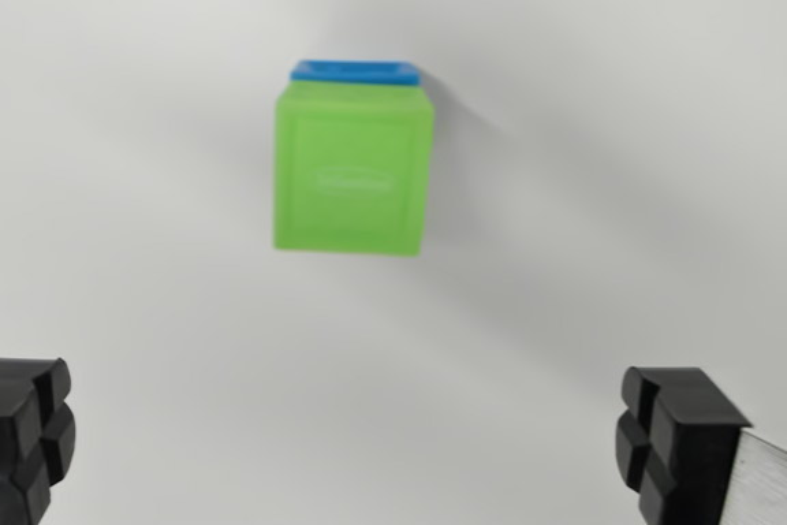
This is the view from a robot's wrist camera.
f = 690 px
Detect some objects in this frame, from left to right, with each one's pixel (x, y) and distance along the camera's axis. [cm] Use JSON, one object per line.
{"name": "green block", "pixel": [353, 159], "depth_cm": 23.7}
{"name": "blue block", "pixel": [380, 73], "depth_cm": 29.4}

